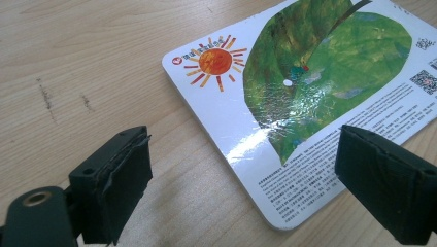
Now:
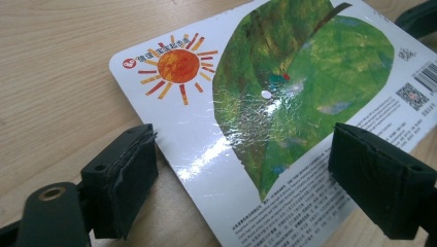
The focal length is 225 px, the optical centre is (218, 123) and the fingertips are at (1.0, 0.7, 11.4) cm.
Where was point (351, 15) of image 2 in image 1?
[370, 11]
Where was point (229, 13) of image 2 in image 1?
[256, 17]
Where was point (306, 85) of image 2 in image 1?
[323, 75]
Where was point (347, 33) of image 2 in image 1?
[365, 27]
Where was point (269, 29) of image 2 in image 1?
[291, 28]
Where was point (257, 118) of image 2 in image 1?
[280, 102]
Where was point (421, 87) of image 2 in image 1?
[435, 74]
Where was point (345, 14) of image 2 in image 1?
[364, 10]
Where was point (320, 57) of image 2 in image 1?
[337, 50]
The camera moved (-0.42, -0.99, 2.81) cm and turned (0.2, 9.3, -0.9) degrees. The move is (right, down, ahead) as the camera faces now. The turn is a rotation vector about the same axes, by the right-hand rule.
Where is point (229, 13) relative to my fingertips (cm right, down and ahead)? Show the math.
Same point in image 1: (256, 17)
Lens distortion: small
Without the rotation = (256, 17) rotated by (-0.2, -9.3, 0.9) degrees = (221, 20)
Disparity in x = 221 - 229 = -8 px, too small to triangulate
Depth ≈ 14.0 cm
Right of the camera = (x - centre x) · depth / focal length = (229 - 218) · 14.0 / 225 = 0.7 cm
Down from the camera = (y - centre y) · depth / focal length = (13 - 123) · 14.0 / 225 = -6.8 cm
From the fingertips = (right, down, depth) - fingertips = (0.7, -6.8, 14.0) - (1.0, 0.7, 11.4) = (-0.3, -7.5, 2.6) cm
Would closing now pinch that exact spot? no
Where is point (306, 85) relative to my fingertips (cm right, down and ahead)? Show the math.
Same point in image 1: (323, 75)
Lens distortion: small
Without the rotation = (323, 75) rotated by (-0.2, -9.3, 0.9) degrees = (282, 80)
Disparity in x = 282 - 306 = -24 px
Pixels from centre = 282 - 218 = 64 px
Depth = (focal length · move right - pixels from centre · move ahead) / disparity = (225 · (-0.42) - 64 · 2.81) / (-24) = (-94.5 - 179.84) / (-24) = -274.34 / (-24) = 11.4 cm
Right of the camera = (x - centre x) · depth / focal length = (306 - 218) · 11.4 / 225 = 4.5 cm
Down from the camera = (y - centre y) · depth / focal length = (85 - 123) · 11.4 / 225 = -1.9 cm
From the fingertips = (right, down, depth) - fingertips = (4.5, -1.9, 11.4) - (1.0, 0.7, 11.4) = (3.5, -2.6, 0.0) cm
Would closing now pinch that exact spot? no
